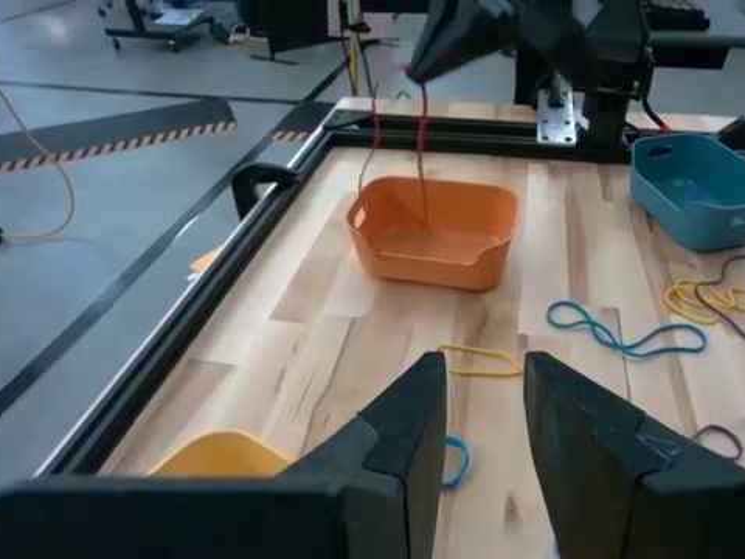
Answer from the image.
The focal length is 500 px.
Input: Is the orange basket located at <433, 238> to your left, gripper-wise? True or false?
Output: true
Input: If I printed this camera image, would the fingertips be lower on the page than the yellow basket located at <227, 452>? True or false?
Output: false
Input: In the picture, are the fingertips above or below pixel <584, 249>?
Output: below
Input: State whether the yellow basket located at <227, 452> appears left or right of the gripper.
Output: left
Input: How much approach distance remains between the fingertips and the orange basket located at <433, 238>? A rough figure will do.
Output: about 16 inches
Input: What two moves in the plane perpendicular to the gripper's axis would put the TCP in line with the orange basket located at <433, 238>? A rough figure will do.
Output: left by 1 inch and down by 3 inches
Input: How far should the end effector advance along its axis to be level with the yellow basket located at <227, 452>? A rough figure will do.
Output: about 6 inches
